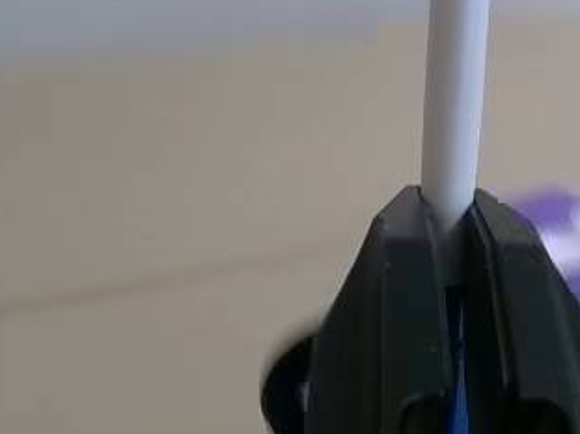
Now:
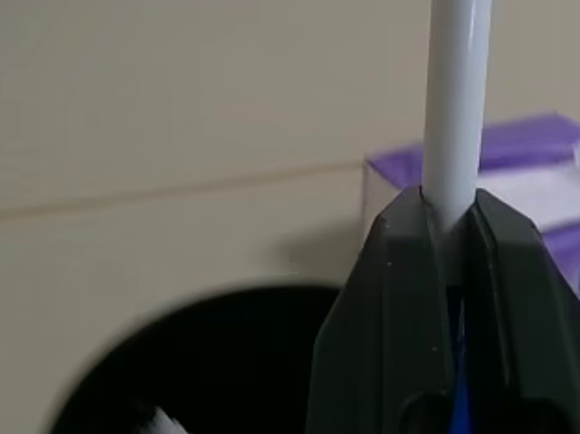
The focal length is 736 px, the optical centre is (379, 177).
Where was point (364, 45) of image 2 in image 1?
[403, 127]
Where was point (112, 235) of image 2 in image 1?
[218, 288]
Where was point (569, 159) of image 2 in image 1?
[566, 221]
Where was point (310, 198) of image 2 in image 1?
hidden
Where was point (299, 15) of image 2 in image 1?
[347, 102]
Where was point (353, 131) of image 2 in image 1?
hidden
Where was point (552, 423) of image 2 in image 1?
on the gripper
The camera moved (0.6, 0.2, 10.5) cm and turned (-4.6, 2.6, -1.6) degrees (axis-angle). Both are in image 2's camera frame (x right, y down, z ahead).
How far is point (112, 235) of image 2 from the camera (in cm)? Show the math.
Same point in image 1: (218, 288)
Lens distortion: small
Without the rotation = (218, 288) rotated by (4.6, -2.6, 1.6) degrees = (182, 224)
Parallax in x = 182 - 112 = 70 px
Pixels from centre = 182 - 379 = -197 px
Depth = (focal length * move right - pixels from centre * move ahead) / parallax = (736 * 0.6 - (-197) * 10.5) / 70 = (441.6 - (-2068.5)) / 70 = 2510.1 / 70 = 35.9 cm
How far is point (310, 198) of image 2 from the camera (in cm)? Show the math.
Same point in image 1: hidden, so can't triangulate
Estimated depth ≈ 39.2 cm
